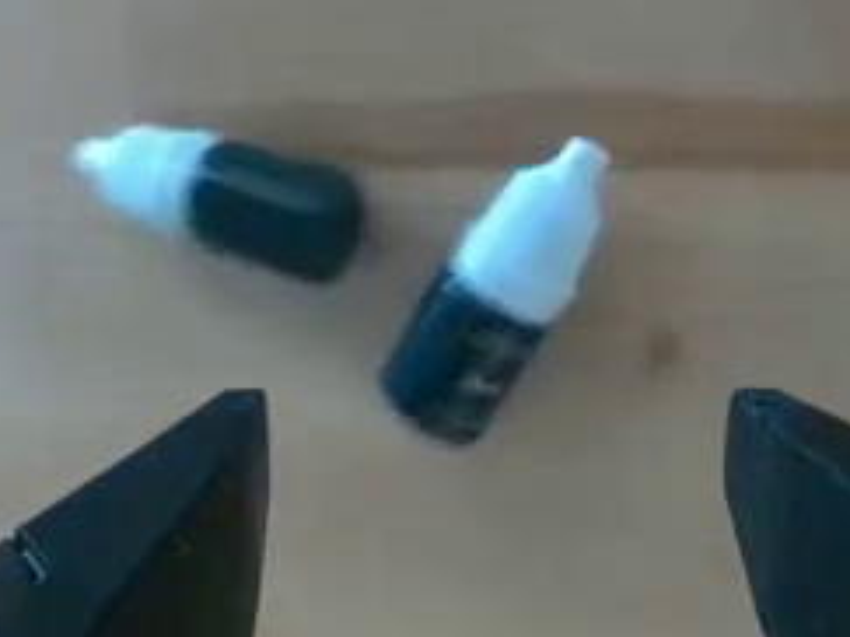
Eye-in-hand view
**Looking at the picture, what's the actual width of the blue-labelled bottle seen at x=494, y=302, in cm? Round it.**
2 centimeters

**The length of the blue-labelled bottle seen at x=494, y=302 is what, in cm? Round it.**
5 centimeters

